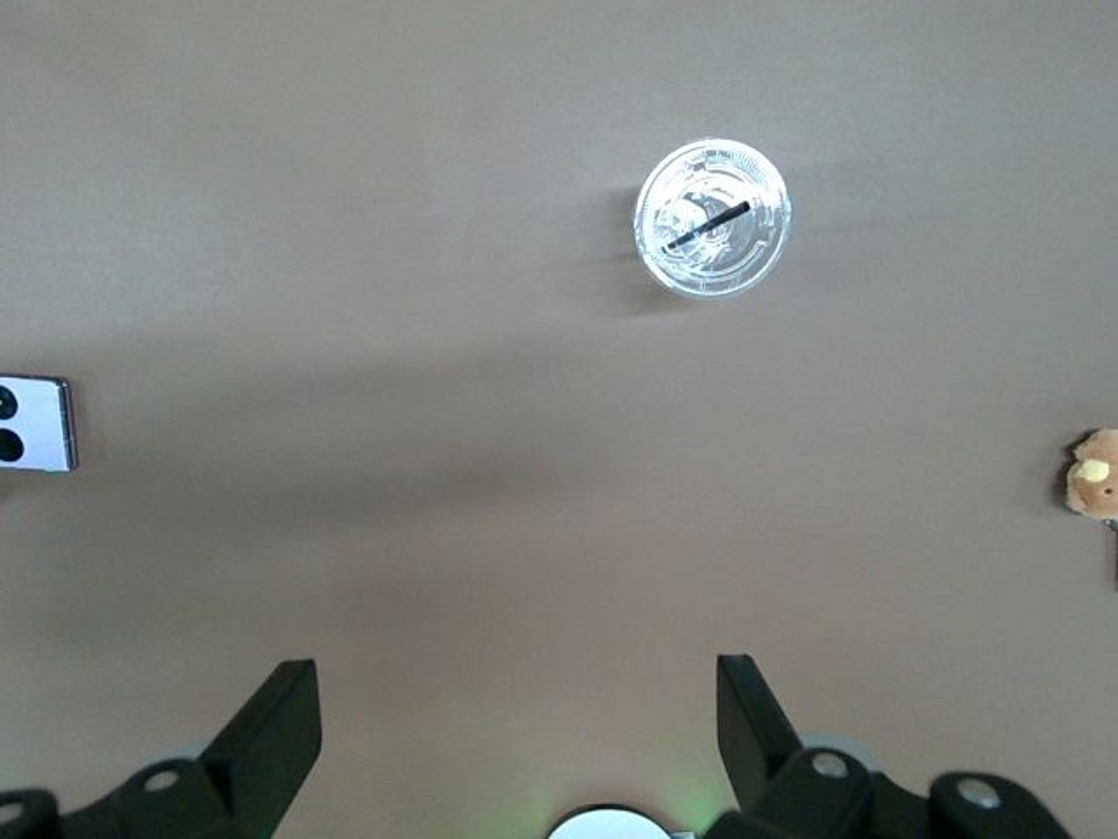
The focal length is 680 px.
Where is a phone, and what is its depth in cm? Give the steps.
Pixel: (35, 425)
Opposite edges: (38, 376), (38, 471)
Span in the image = 471 - 376 = 95 px
Physical span ≈ 8.9 cm
Depth = focal length * physical span / span in the image = 680 * 8.9 / 95 = 63.7 cm
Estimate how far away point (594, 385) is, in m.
0.591
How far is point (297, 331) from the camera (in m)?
0.589
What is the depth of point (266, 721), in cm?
12.3
